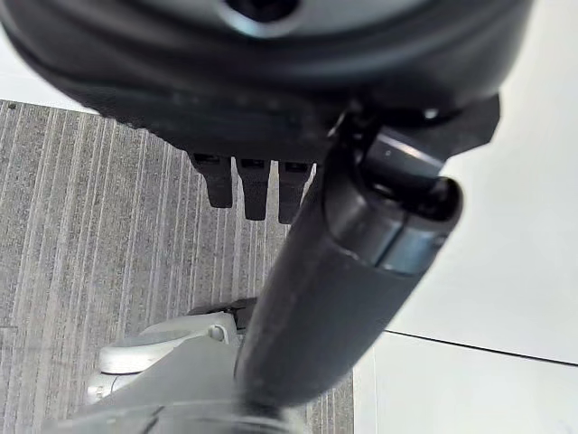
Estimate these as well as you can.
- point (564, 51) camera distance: 0.264 m.
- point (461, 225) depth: 0.389 m.
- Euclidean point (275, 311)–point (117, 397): 0.070 m.
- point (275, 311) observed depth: 0.067 m.
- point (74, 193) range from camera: 0.512 m.
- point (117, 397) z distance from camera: 0.091 m.
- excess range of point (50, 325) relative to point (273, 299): 0.401 m.
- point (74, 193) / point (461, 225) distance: 0.665 m.
